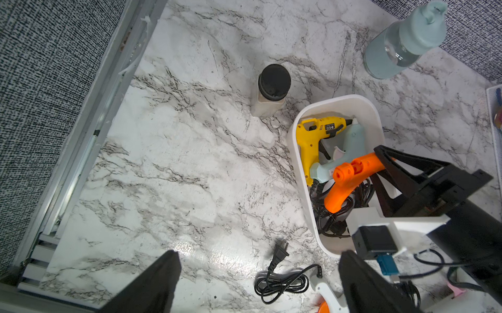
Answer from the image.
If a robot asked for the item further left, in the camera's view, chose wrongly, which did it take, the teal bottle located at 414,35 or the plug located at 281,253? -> The teal bottle
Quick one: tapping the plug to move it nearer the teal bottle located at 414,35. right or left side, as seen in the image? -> Left
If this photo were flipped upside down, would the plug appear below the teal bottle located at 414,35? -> No
